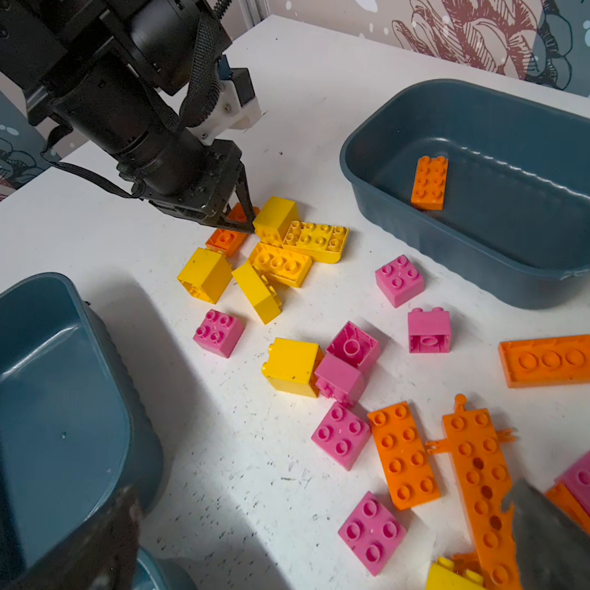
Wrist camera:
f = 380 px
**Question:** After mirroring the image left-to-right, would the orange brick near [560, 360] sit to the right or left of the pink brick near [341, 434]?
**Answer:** Left

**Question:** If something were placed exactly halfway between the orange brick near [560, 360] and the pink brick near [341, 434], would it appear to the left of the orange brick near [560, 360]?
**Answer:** Yes

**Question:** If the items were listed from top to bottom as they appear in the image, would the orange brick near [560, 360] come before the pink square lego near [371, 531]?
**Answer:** Yes

